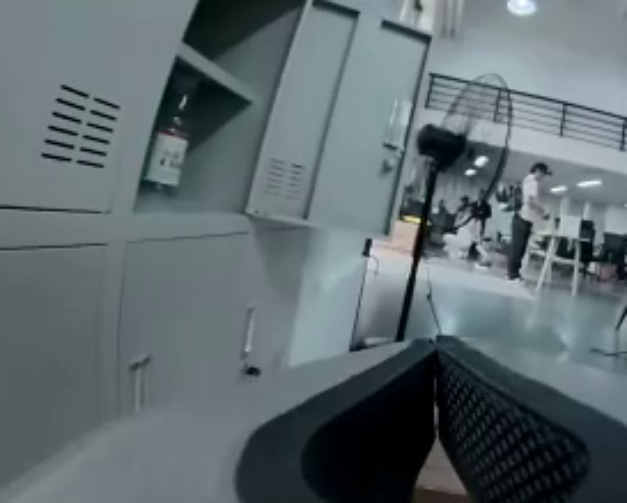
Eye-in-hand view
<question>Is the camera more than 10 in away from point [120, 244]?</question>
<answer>Yes</answer>
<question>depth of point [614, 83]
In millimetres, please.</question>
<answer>3600 mm</answer>
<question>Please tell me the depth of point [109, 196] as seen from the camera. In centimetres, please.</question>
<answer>33.9 cm</answer>
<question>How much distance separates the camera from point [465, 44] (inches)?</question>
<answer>182.7 in</answer>
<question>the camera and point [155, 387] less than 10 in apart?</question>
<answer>No</answer>
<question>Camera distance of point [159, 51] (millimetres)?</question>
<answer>323 mm</answer>
